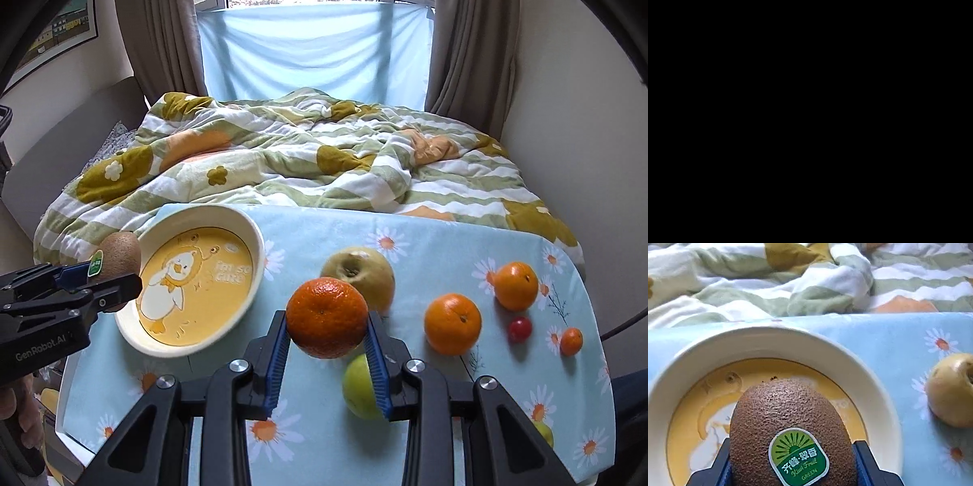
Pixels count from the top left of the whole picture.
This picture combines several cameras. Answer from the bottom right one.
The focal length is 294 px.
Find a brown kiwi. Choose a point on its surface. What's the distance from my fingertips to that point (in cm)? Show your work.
Where the fingertips would meet: at (795, 448), depth ≈ 13.1 cm
Brown kiwi: at (792, 456), depth ≈ 9.1 cm
Forward = object depth - fingertip depth = 9.1 - 13.1 = -4.0 cm
Right of the fingertips ≈ -0.1 cm
Down from the fingertips ≈ -0.8 cm
Straight-line distance = √(forward² + right² + down²) = √((-4.0)² + (-0.1)² + (-0.8)²) = 4.1 cm
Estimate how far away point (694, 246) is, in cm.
63.8
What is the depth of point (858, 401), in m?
0.246
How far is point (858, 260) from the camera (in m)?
0.597
